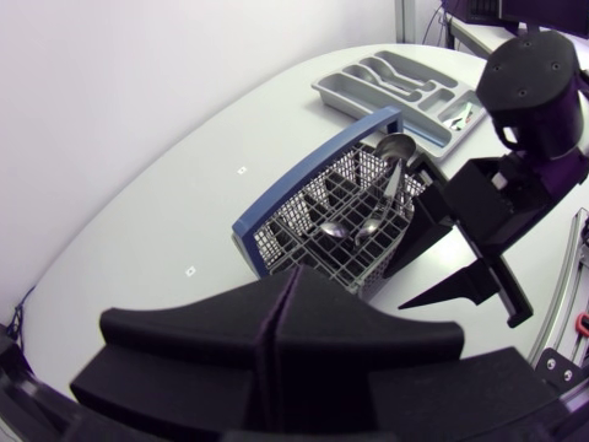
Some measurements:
Query: What is the true 3D distance from the point at (493, 26) to the larger round bowl at (395, 150)?
Result: Approximately 134.3 cm.
Query: What is the true 3D distance from the point at (113, 156) to the point at (222, 55)?
Result: Approximately 40.1 cm.
Query: What is the true 3D distance from the point at (540, 270) to the point at (217, 138)?
Result: Approximately 73.9 cm.
